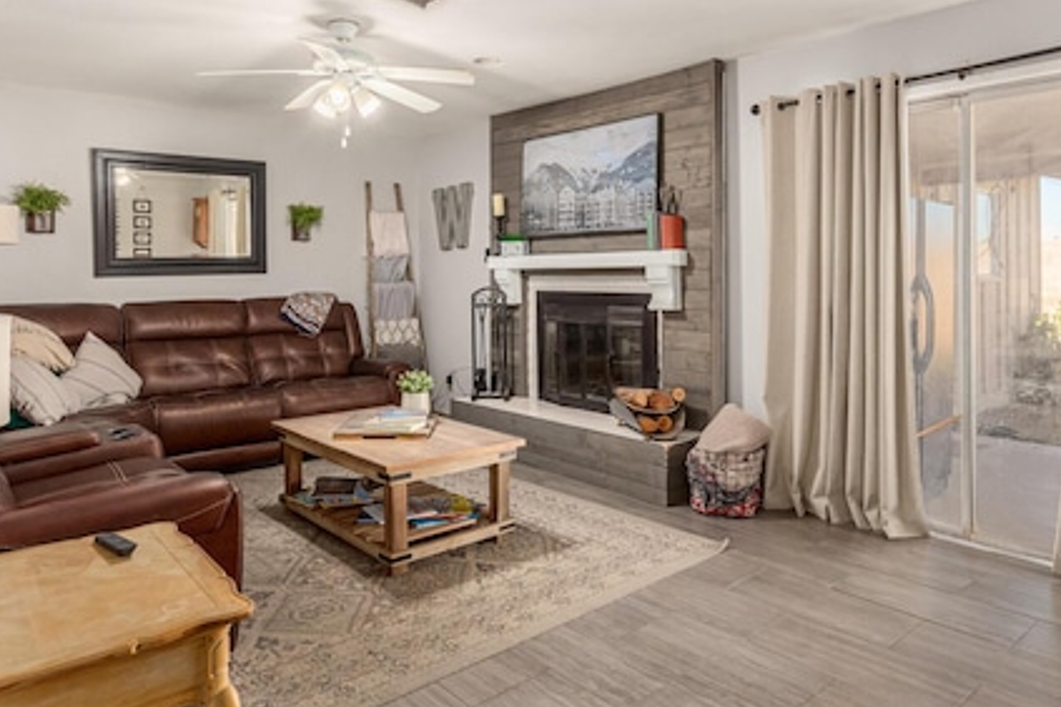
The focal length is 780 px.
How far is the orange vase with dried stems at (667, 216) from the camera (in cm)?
471.9
